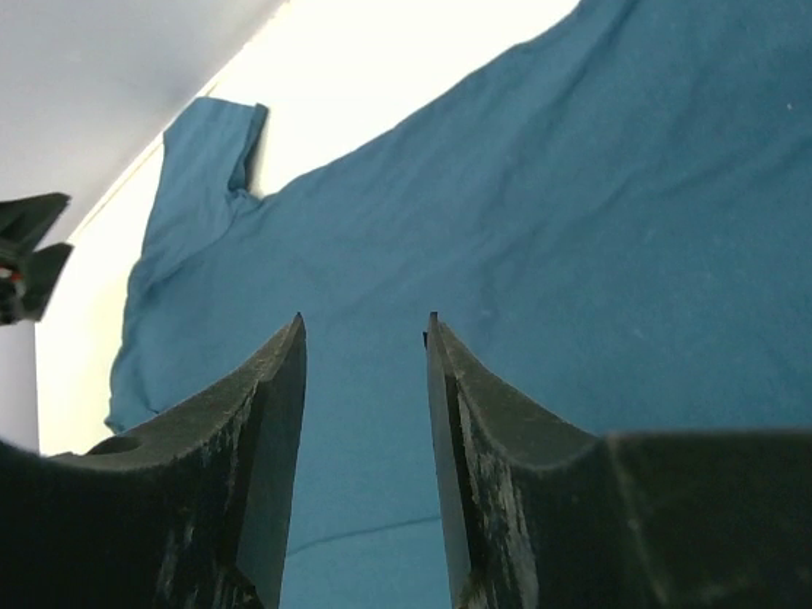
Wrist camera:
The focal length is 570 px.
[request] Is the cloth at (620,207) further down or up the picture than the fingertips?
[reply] The cloth at (620,207) is further up in the picture.
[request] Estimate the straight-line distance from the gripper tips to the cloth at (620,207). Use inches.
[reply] About 7.7 in from the cloth.
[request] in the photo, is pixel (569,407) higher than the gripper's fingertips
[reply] No.
